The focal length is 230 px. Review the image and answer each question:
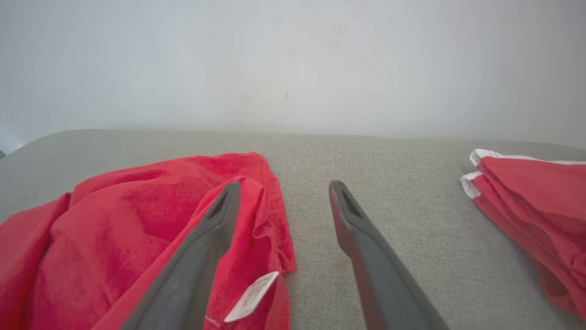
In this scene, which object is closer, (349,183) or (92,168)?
(349,183)

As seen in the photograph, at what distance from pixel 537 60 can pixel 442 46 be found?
143 millimetres

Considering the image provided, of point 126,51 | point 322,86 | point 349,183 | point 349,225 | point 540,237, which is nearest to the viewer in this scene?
point 349,225

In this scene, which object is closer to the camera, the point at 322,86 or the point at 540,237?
the point at 540,237

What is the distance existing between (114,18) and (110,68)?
0.388 ft

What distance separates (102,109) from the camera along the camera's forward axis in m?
0.588

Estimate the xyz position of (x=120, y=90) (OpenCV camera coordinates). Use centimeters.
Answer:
(-43.1, -22.5, 53.7)

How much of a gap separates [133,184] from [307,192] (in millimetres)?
158

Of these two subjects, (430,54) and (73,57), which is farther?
(73,57)

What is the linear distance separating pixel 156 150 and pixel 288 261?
0.311 m

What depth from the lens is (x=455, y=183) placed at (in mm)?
231

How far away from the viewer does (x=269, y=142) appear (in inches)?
13.69

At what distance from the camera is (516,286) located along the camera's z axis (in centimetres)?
15.3

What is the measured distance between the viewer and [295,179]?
0.265m

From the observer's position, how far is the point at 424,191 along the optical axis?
228 mm

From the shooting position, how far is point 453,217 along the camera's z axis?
201 mm

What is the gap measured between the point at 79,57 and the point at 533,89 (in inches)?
36.28

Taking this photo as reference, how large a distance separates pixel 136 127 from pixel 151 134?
0.802 ft

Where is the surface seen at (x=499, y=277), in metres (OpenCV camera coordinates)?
(0.151, 0.071, 0.158)

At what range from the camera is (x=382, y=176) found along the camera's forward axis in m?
0.252

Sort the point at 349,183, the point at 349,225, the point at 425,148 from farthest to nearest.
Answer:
1. the point at 425,148
2. the point at 349,183
3. the point at 349,225

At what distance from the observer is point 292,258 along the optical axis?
0.187m

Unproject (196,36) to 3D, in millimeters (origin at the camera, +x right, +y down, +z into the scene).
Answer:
(-188, -276, 417)
